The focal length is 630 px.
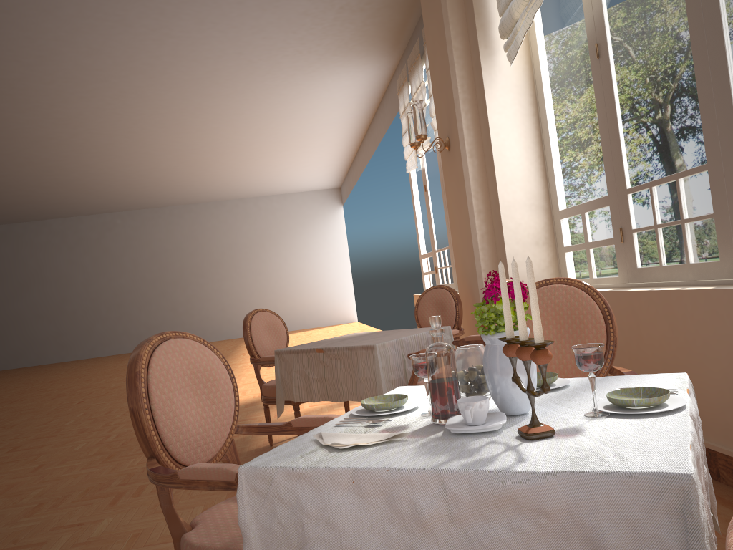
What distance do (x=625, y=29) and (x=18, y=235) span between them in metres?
18.2

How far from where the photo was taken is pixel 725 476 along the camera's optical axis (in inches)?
101

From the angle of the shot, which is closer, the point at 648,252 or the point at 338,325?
the point at 648,252

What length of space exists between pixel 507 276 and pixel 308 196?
48.8 feet

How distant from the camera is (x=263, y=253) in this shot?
18443mm

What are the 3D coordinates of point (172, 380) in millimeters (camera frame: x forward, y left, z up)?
(1713, 525, -264)

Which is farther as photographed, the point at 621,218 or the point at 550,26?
the point at 550,26

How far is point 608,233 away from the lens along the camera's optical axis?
3567 millimetres

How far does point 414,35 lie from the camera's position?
25.3ft

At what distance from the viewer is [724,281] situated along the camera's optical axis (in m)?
2.65

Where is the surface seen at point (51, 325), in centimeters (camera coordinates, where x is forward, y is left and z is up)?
(1770, 879, -119)

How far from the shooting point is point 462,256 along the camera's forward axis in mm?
4684

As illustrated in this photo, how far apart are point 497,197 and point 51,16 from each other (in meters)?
4.86

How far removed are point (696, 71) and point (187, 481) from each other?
254 cm

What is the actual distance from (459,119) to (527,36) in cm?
69

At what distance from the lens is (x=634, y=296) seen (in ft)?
10.1

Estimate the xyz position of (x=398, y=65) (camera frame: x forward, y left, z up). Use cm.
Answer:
(882, -44, 302)

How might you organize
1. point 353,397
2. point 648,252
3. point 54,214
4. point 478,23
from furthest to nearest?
point 54,214
point 478,23
point 353,397
point 648,252

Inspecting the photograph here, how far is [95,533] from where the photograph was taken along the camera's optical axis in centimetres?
297

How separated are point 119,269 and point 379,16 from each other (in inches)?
519

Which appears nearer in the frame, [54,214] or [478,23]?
[478,23]

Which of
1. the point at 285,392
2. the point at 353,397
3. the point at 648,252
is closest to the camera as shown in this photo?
the point at 648,252

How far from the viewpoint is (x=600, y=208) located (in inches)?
141
